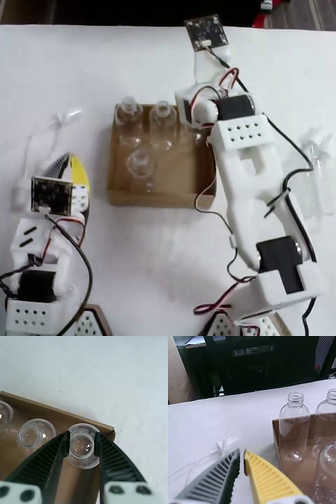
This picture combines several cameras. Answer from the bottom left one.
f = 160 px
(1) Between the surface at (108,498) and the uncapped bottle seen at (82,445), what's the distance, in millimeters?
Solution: The distance is about 71 mm.
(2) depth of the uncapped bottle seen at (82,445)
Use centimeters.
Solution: Close to 14.1 cm.
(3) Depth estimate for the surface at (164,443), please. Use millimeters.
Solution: Looks like 252 mm.
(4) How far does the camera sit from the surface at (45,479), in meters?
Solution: Somewhere near 0.087 m.
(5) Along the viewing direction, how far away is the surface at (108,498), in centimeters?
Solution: 7.3 cm from the camera.
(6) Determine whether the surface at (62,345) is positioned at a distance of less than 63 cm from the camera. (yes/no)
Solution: Yes
